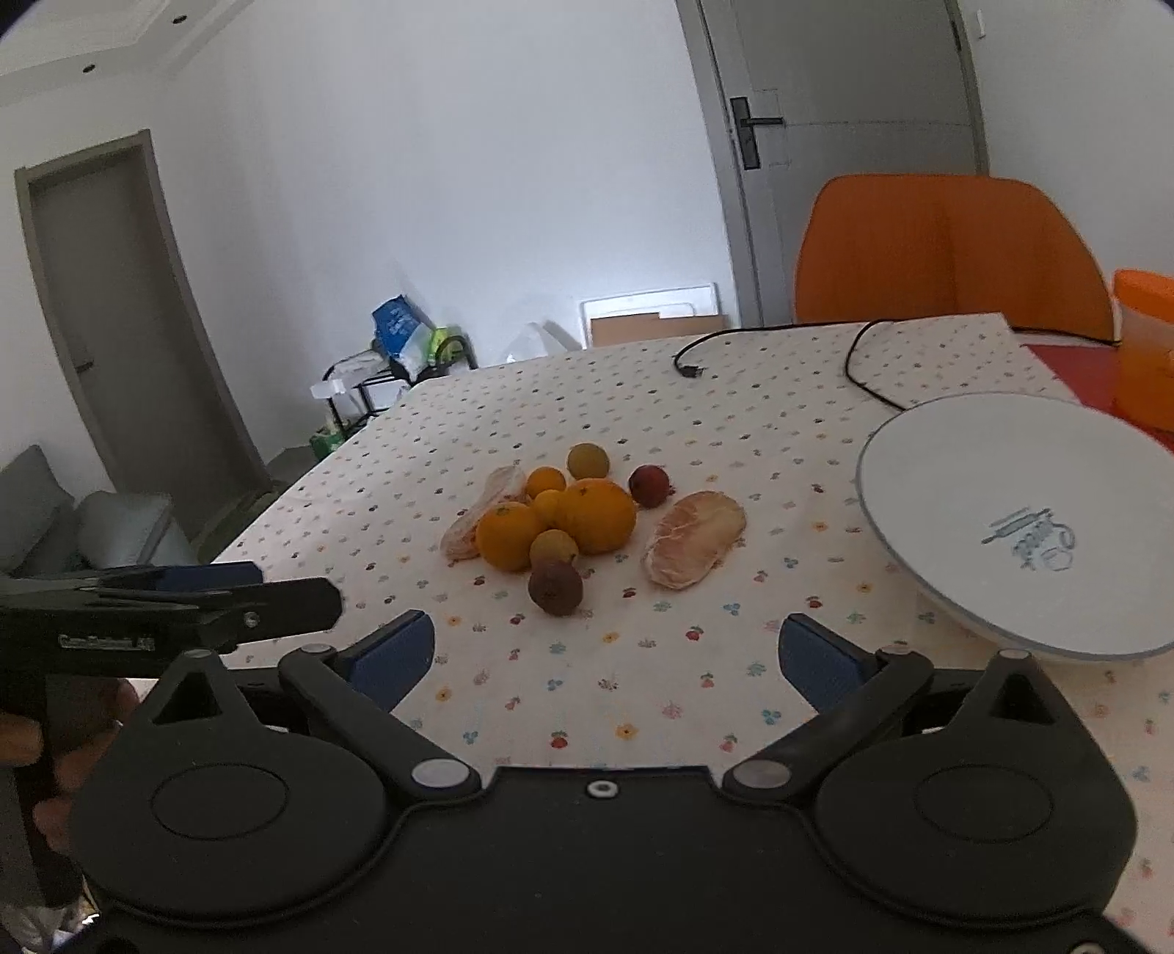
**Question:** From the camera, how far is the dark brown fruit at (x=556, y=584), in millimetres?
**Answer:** about 247 millimetres

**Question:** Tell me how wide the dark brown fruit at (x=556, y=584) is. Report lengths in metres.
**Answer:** about 0.025 metres

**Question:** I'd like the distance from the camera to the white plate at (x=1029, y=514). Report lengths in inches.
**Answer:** about 8.6 inches

